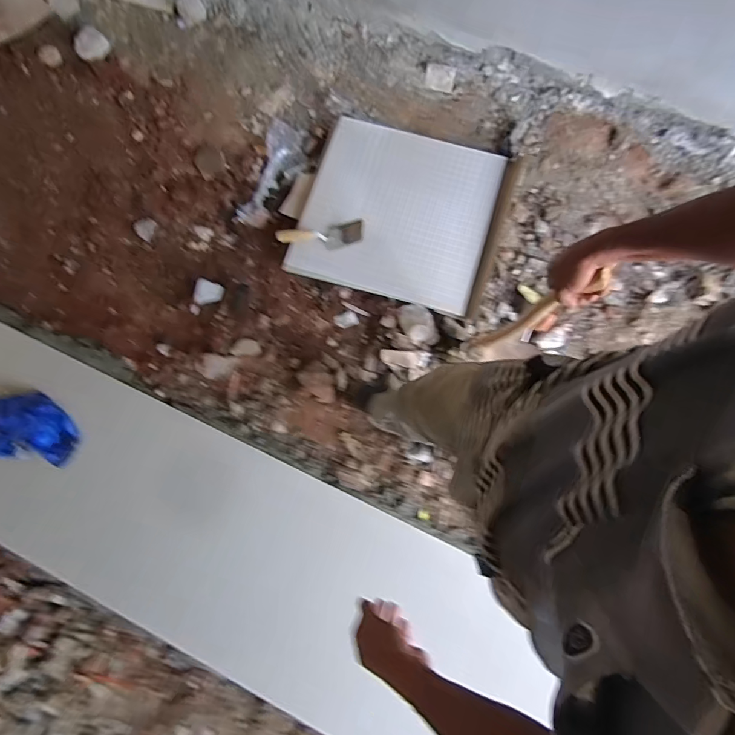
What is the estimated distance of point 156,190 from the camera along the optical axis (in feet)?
4.823

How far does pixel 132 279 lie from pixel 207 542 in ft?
2.953

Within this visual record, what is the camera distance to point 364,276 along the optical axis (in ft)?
4.275

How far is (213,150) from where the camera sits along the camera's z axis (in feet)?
4.919

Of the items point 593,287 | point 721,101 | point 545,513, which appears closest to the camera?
point 545,513

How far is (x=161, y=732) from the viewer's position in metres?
1.211

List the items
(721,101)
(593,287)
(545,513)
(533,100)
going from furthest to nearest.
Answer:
1. (533,100)
2. (721,101)
3. (593,287)
4. (545,513)

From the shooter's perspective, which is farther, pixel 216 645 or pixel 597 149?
pixel 597 149

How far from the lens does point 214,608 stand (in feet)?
4.268

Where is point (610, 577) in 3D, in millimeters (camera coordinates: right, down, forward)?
(138, 118, 237)

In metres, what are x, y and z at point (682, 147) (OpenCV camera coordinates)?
(1.029, -0.720, 1.322)

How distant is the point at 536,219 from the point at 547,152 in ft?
0.830

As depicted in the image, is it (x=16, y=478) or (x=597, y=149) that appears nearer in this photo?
(x=16, y=478)

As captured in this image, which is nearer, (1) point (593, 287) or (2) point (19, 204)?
(1) point (593, 287)

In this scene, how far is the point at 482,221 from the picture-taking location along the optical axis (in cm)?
136.0

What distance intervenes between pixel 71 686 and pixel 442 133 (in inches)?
80.52

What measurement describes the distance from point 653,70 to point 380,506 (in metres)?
1.507

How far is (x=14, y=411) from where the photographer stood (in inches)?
51.56

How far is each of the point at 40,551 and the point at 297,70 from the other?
68.71 inches

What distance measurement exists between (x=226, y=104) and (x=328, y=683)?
6.405 feet

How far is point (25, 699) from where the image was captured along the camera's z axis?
1.212m

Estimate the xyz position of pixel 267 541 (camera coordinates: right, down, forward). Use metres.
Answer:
(-0.329, 0.574, 1.418)

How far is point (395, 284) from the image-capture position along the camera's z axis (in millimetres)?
1305
